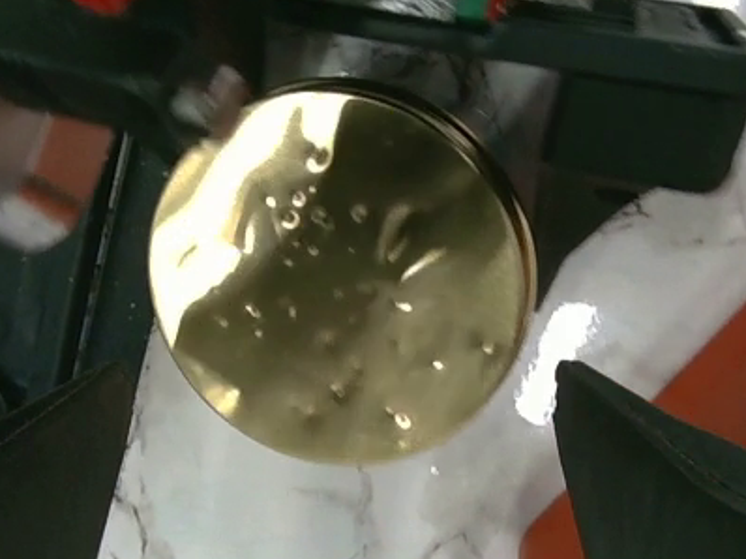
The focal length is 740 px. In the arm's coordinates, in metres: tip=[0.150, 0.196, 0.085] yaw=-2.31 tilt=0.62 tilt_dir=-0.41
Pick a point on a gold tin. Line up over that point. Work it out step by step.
Gold tin: pixel (342, 272)
Going straight down, the gripper lands at: (346, 368)
Offset right in the image ~ 0.000 m
Offset up in the image ~ 0.021 m
Image right, in the arm's axes = (cos(yaw), sin(yaw)) = (cos(-2.31), sin(-2.31)) = (-0.674, -0.739)
Image up, in the arm's axes = (-sin(yaw), cos(yaw)) = (0.739, -0.674)
Move = offset right * image right + offset up * image up = 0.000 * (-0.674, -0.739) + 0.021 * (0.739, -0.674) = (0.016, -0.014) m
New position = tip + move = (0.150, 0.196) + (0.016, -0.014) = (0.166, 0.182) m
Length of the move = sqrt(0.016**2 + (-0.014)**2) = 0.021 m
Already lined up (within 0.02 m)? 0.021 >= 0.02, so no
